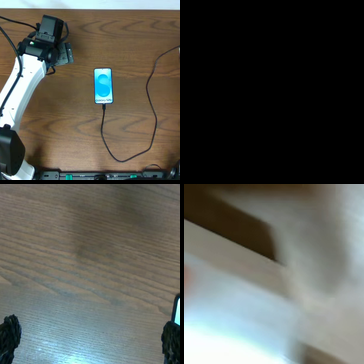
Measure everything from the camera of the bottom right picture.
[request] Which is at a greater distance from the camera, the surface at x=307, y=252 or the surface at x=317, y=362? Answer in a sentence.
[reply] My answer is the surface at x=317, y=362.
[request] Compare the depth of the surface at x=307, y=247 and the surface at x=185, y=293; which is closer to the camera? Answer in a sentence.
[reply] It's the surface at x=185, y=293.
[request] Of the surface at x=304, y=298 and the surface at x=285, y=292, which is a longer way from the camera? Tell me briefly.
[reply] The surface at x=304, y=298, I'd say.
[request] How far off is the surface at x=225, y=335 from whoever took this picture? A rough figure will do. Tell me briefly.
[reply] Roughly 93 millimeters from the viewpoint.
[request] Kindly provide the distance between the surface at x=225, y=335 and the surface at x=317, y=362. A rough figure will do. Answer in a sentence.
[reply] That's roughly 52 millimeters.
